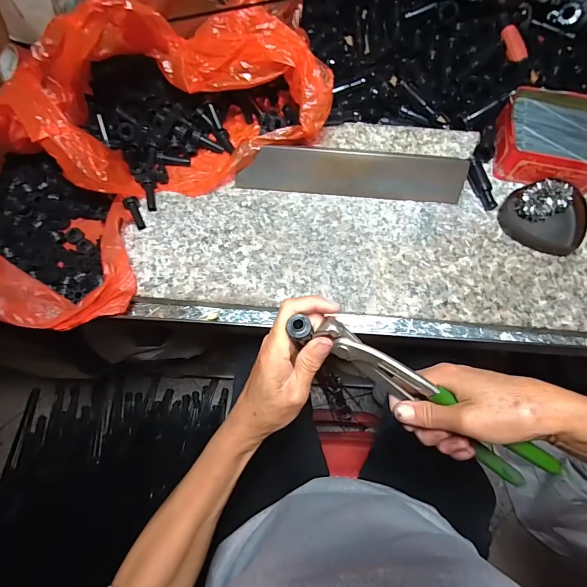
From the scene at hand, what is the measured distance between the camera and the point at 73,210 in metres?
0.441

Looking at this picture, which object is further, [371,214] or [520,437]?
[371,214]

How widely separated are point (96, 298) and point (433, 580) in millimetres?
374

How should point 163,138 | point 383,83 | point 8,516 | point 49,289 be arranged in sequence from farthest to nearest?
point 8,516 → point 383,83 → point 163,138 → point 49,289

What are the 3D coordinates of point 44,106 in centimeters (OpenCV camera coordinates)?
(-24.5, -18.4, 36.1)

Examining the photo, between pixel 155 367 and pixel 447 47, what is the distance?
1.003 meters

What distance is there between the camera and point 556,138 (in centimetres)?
43.6

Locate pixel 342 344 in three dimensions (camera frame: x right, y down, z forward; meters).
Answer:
(0.038, 0.039, 0.276)

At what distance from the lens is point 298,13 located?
0.452 m

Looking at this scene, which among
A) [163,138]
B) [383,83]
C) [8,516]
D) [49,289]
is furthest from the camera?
[8,516]

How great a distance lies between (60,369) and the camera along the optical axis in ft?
2.971

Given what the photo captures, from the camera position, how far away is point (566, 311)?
0.392 m

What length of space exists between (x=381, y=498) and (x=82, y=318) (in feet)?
1.240

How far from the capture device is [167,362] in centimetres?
106.9

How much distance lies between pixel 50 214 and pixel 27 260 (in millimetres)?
65

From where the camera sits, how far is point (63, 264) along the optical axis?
1.415 feet

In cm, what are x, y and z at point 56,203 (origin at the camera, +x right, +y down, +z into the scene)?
(-28.1, -10.7, 43.6)

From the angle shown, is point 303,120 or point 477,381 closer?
point 477,381

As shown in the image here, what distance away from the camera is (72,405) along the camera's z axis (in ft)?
3.508

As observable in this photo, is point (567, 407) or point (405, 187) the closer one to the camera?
point (567, 407)

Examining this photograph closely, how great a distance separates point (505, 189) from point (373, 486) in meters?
0.400

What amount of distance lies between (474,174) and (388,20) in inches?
11.06

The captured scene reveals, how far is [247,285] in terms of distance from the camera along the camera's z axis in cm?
40.2
